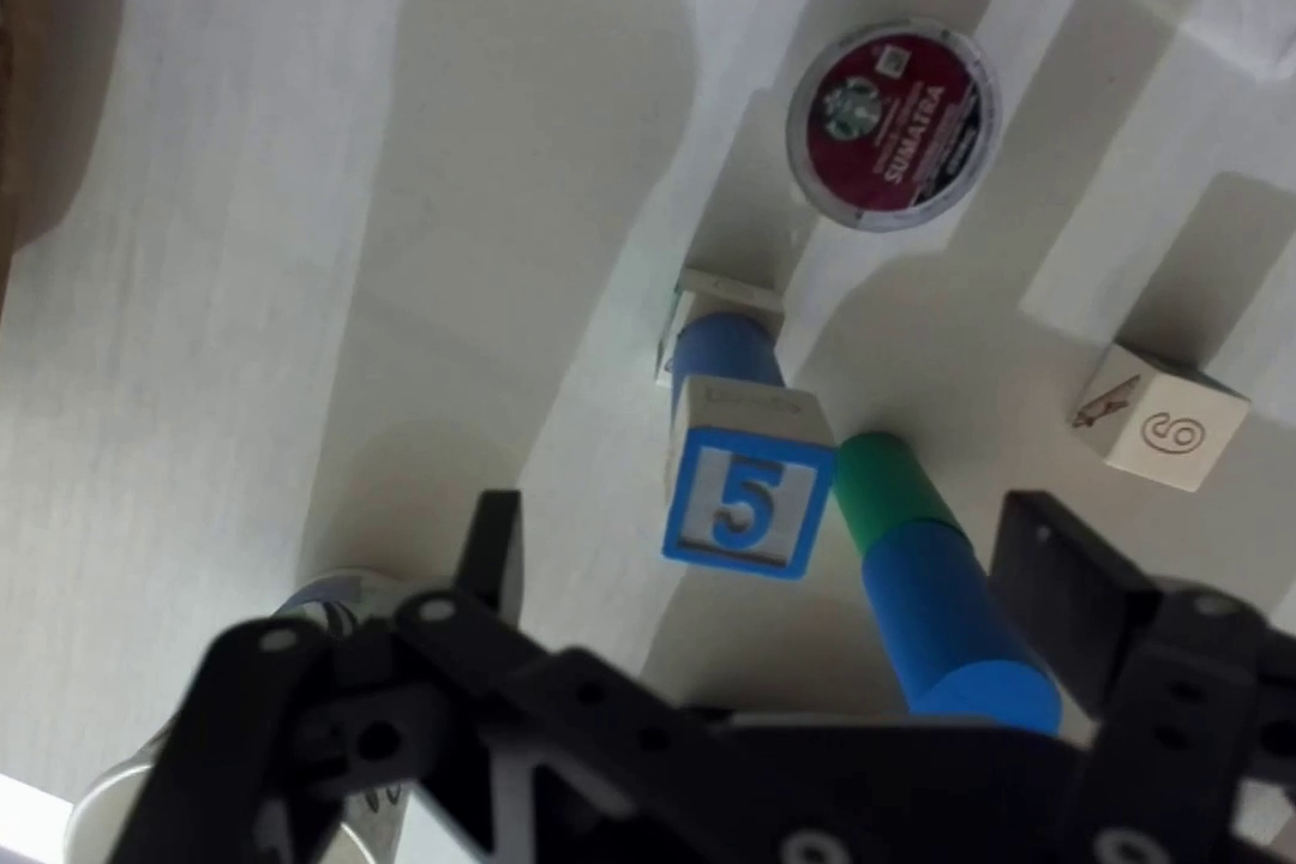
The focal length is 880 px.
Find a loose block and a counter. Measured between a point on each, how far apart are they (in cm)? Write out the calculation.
Loose block: pixel (1163, 418), depth ≈ 24.8 cm
Counter: pixel (477, 240), depth ≈ 27.4 cm
Gap across the image ≈ 20.4 cm
Depth gap = 27.4 - 24.8 = 2.6 cm
Straight-line distance = √(gap across the image² + depth gap²) = √(20.4² + 2.6²) = 20.6 cm
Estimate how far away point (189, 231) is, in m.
0.281
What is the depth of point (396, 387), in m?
0.296
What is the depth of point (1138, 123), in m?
0.246
